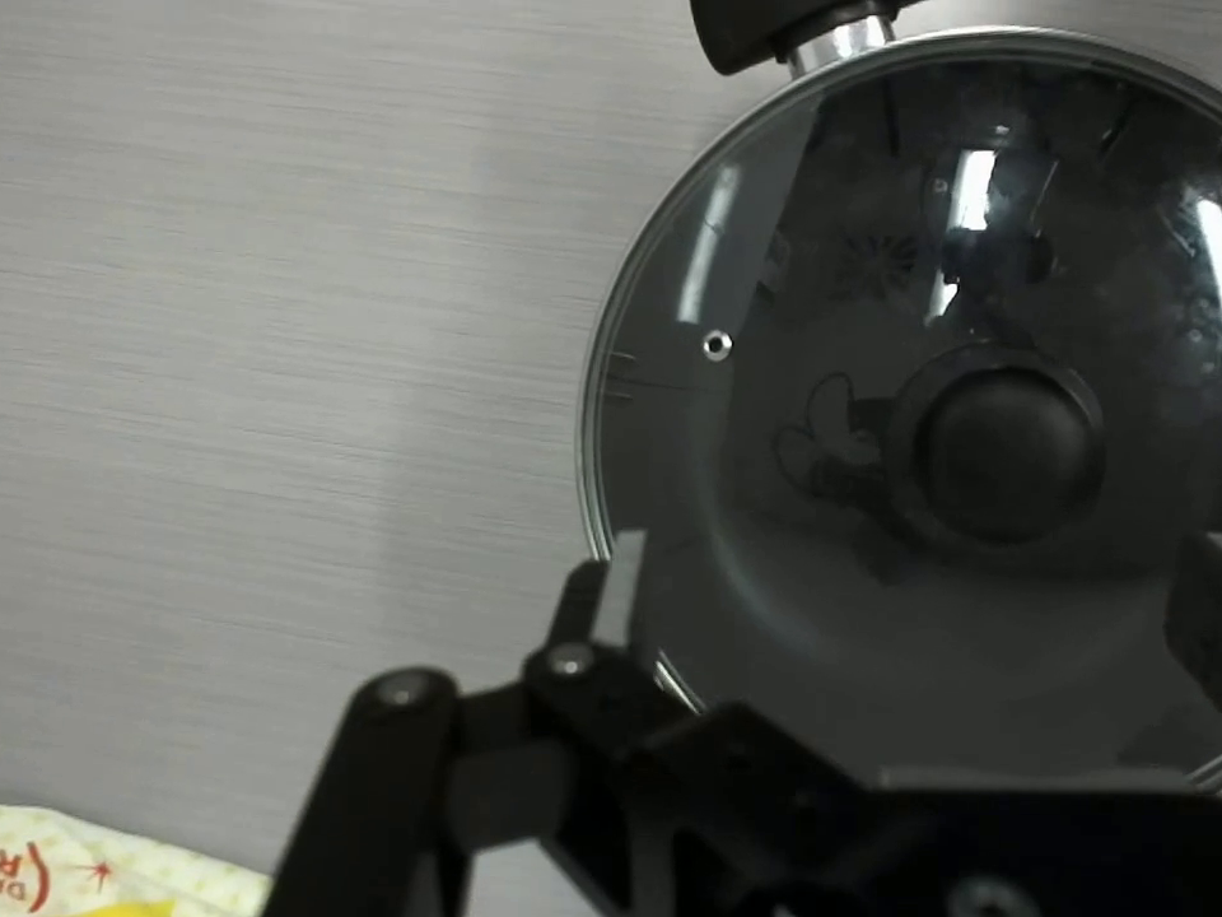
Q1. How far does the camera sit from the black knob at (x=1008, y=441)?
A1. Roughly 23.4 cm

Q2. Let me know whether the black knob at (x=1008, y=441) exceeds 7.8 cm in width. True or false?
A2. False

